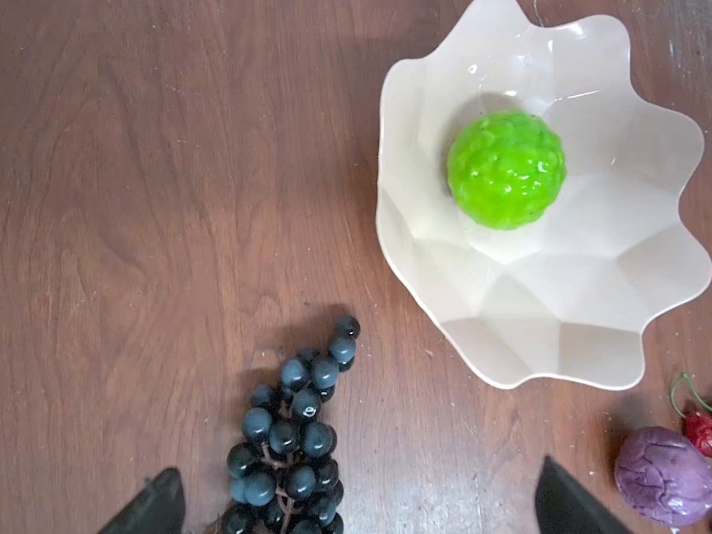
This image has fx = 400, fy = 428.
If the bumpy lime-green ball were pushed toward the right edge of the photo, would it get horizontally farther from the purple fruit @ column 664, row 475?
[A] yes
[B] no
B
Scanning the image from left to right, would you reach the purple fruit @ column 664, row 475 before or after the gripper?
[A] before
[B] after
B
